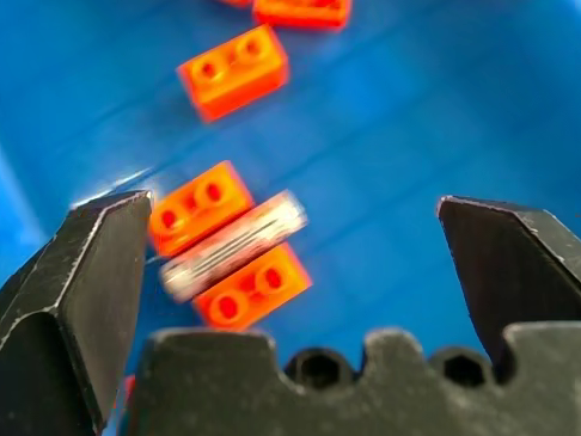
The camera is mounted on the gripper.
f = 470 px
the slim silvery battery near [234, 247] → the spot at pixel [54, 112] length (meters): 0.084
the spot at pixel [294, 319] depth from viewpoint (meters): 0.152
